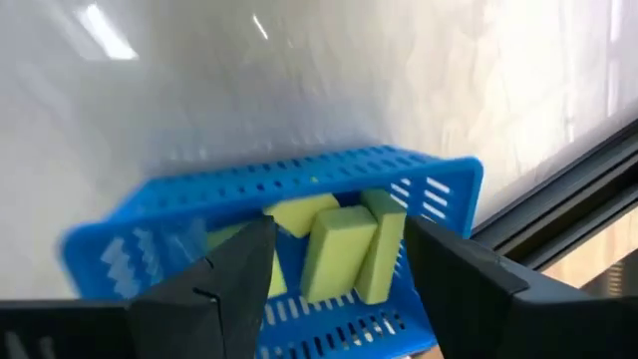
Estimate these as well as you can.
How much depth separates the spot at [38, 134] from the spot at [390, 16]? 2.6 centimeters
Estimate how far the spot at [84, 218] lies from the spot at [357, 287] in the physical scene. 14.5 centimeters
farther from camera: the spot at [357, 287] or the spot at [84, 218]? The spot at [357, 287]
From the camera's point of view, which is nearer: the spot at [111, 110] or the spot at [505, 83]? The spot at [111, 110]
